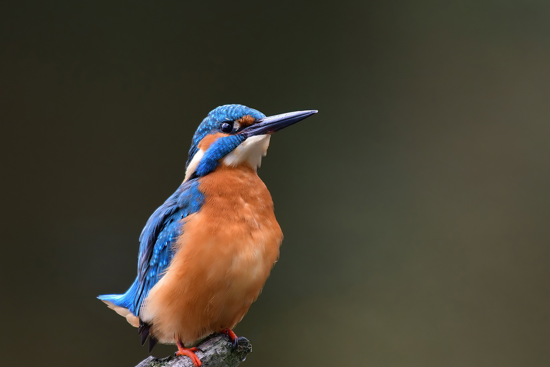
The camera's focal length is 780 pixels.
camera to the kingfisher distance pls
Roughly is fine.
Roughly 0.35 m from the viewpoint.
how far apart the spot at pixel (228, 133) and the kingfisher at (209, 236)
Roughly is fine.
Best guess: 0.06 m.
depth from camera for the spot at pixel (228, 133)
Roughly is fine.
It's 0.37 m away.
